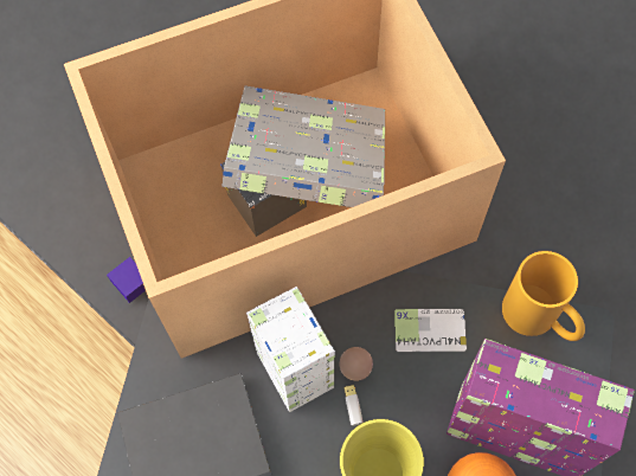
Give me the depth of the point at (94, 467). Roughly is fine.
Approximately 188 cm.
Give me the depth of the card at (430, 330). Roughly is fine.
Approximately 116 cm.
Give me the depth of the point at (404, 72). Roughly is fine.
Approximately 119 cm.
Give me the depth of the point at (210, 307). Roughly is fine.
Approximately 104 cm.
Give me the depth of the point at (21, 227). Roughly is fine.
Approximately 122 cm.
